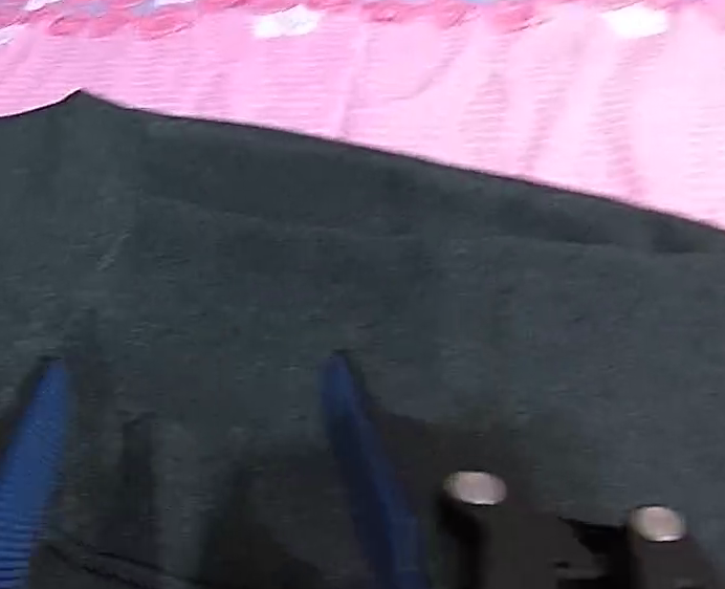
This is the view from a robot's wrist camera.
Distance from camera to the point at (570, 102): does it exceed 400mm?
no
Quick one: depth of the point at (1, 132)?
258mm
Less than 630mm from the camera: is that where the point at (206, 113) is?
yes
Find the distance between the point at (16, 555) and the camera.
76mm
what is distance of the point at (511, 445) to the camera
169mm
is the point at (302, 242) further away than 100mm from cam
yes
